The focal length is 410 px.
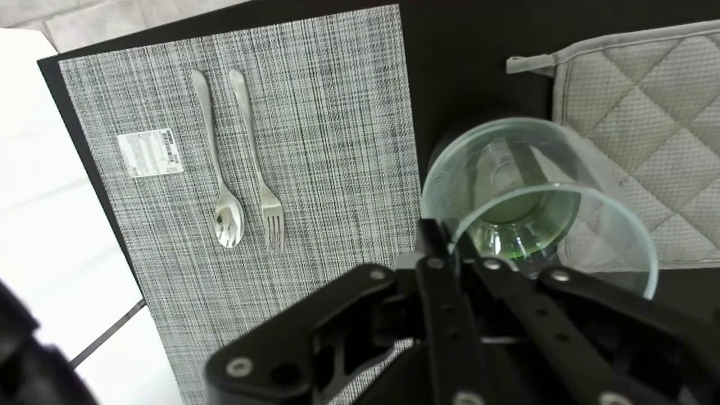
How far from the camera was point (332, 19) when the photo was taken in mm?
350

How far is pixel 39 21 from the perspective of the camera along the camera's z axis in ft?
4.04

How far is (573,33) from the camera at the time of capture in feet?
1.07

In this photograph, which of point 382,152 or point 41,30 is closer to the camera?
point 382,152

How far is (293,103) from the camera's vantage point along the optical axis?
38.3 cm

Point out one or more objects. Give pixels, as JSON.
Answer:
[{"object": "glass cup", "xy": [610, 217]}]

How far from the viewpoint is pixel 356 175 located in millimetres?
399

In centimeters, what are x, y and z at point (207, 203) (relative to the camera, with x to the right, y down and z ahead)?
(-16.3, 0.1, 43.4)

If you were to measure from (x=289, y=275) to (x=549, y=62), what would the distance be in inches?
12.74

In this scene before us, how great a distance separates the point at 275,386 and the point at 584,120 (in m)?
0.34

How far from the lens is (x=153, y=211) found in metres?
0.45

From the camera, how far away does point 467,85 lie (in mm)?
353

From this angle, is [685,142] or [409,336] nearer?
[409,336]

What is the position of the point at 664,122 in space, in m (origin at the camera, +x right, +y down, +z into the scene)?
(0.246, -0.066, 0.337)

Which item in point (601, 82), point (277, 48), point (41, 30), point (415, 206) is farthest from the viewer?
point (41, 30)

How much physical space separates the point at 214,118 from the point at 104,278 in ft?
2.85

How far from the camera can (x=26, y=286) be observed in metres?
0.89

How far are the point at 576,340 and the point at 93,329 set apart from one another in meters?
1.15
